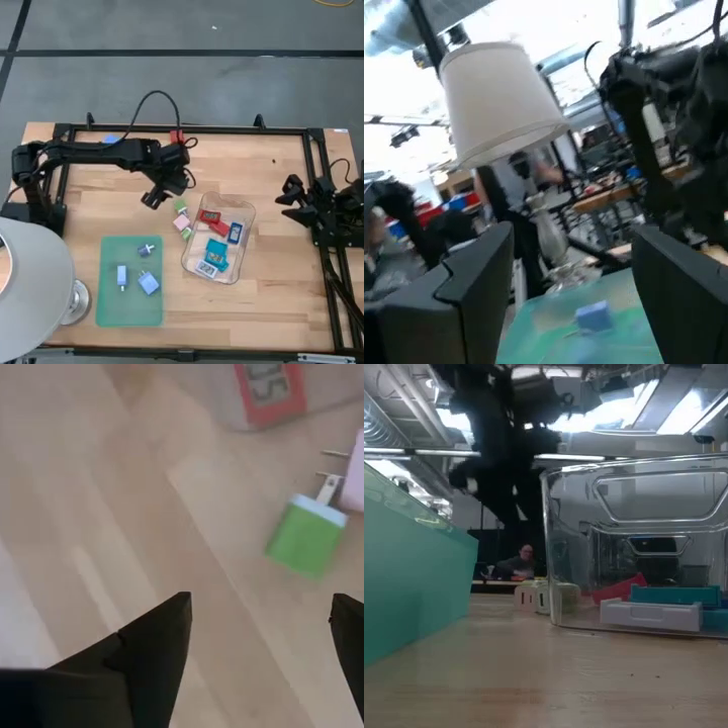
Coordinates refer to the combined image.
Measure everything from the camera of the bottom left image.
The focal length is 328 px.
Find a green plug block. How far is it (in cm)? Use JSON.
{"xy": [306, 537], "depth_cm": 17.8}
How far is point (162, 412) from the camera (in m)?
0.226
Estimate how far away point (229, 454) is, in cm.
21.5
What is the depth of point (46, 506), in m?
0.247
